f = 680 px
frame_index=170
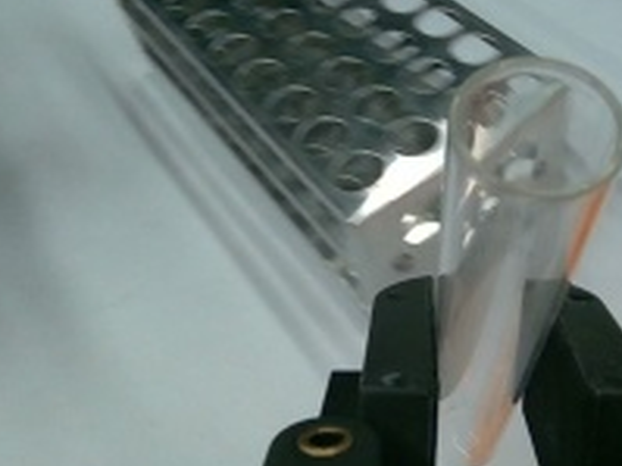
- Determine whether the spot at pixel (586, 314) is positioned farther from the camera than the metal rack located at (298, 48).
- No.
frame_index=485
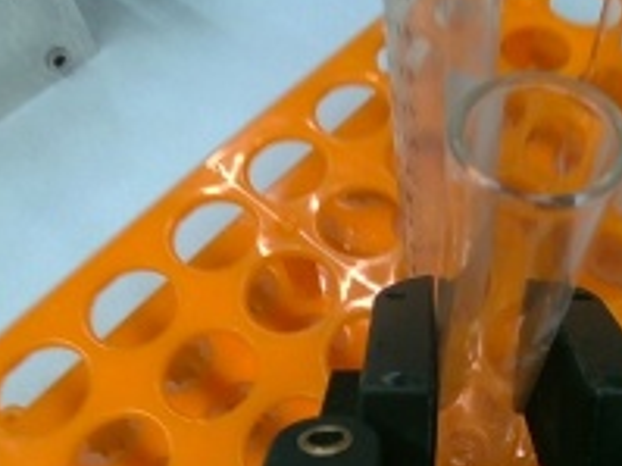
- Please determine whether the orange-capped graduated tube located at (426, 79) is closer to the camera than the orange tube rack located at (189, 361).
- Yes.
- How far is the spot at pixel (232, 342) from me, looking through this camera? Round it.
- Its depth is about 0.14 m.
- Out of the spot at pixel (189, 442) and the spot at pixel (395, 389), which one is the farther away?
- The spot at pixel (189, 442), I'd say.
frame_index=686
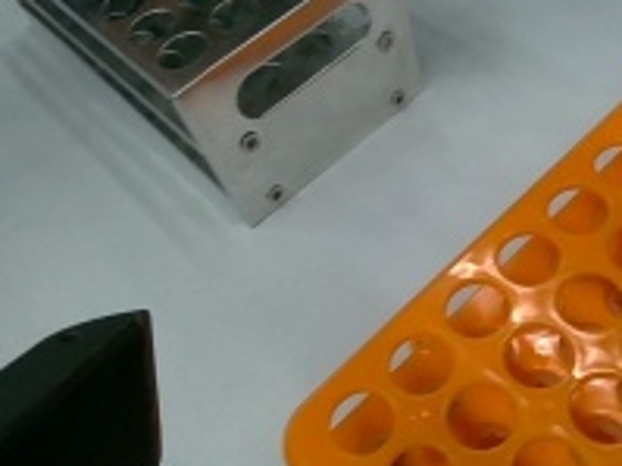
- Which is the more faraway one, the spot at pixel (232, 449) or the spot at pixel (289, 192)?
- My answer is the spot at pixel (289, 192).
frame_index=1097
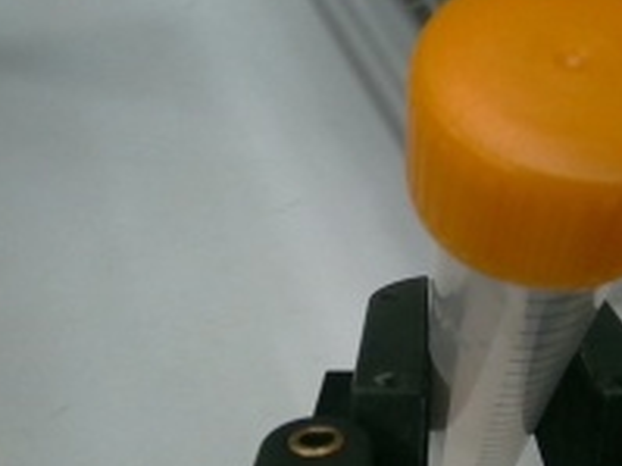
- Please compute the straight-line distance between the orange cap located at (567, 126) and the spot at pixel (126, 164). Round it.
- roughly 0.28 m
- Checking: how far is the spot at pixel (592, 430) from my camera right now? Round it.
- Maybe 0.07 m.
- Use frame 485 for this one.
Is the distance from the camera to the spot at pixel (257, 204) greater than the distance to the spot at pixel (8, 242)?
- No.
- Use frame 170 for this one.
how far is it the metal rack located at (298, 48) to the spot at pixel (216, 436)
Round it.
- It comes to 0.16 m.
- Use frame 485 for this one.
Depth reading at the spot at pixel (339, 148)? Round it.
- That's 0.16 m.
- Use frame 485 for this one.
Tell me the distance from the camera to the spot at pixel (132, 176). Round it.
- Its depth is about 0.22 m.
